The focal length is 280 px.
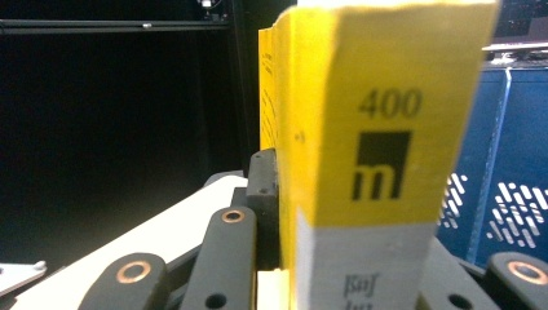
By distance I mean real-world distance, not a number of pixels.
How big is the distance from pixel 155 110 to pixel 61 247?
2.134 feet

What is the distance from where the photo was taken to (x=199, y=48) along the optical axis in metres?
1.48

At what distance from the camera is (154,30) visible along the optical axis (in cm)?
112.7

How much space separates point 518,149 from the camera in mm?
326

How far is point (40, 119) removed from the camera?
895mm

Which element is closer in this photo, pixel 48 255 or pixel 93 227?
pixel 48 255

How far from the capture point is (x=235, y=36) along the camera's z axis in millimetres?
1461

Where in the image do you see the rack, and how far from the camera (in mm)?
[511,194], 347 mm

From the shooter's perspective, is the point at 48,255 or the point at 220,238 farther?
the point at 48,255

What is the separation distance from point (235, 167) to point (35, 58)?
115.5 cm

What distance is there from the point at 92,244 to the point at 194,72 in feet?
3.01

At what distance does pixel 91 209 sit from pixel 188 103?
2.178 feet

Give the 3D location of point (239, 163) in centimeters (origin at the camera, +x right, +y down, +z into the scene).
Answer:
(-22.0, 5.7, 183.7)

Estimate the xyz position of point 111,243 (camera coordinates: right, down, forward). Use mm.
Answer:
(-308, 169, 531)

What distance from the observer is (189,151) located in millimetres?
1526

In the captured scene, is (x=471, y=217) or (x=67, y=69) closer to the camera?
(x=471, y=217)

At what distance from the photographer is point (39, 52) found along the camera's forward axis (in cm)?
86.4

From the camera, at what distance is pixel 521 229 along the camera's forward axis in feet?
1.16
